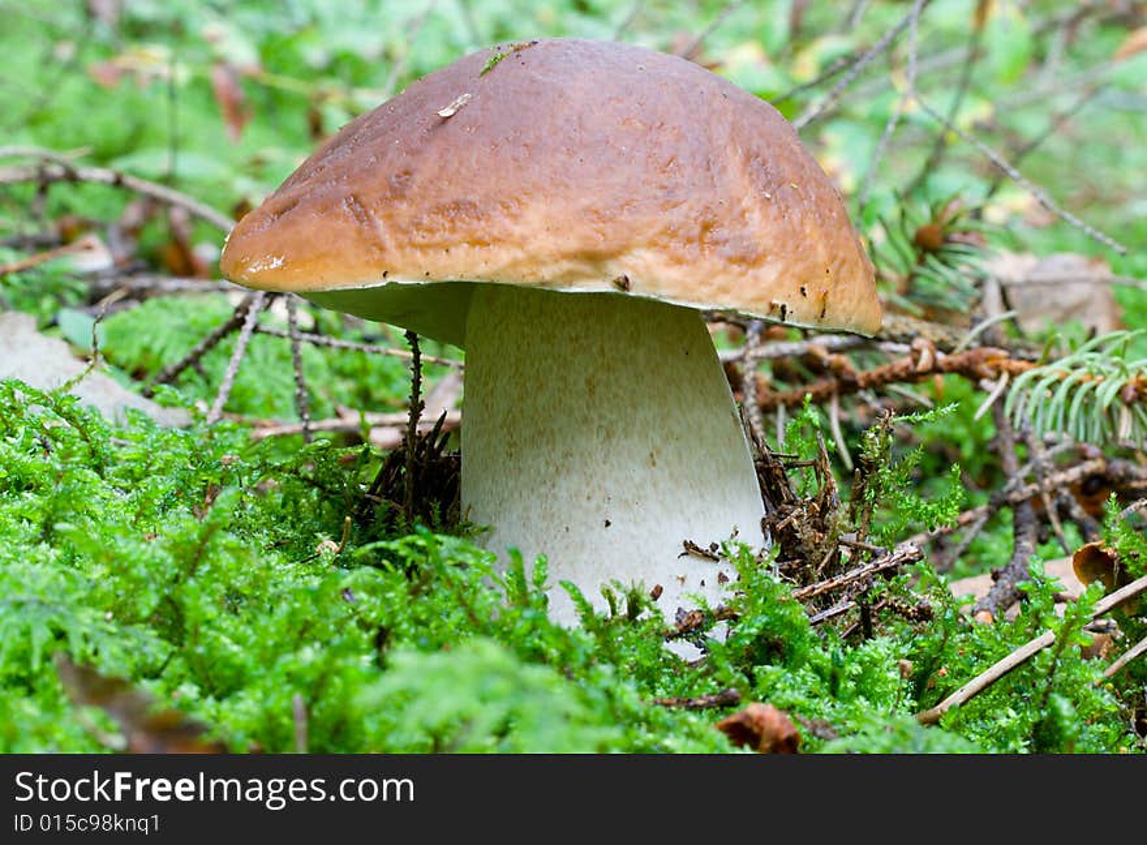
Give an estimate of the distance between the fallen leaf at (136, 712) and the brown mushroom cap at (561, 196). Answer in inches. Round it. Approximately 4 inches.
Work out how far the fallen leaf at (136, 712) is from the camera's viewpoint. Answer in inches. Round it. Approximately 8 inches.
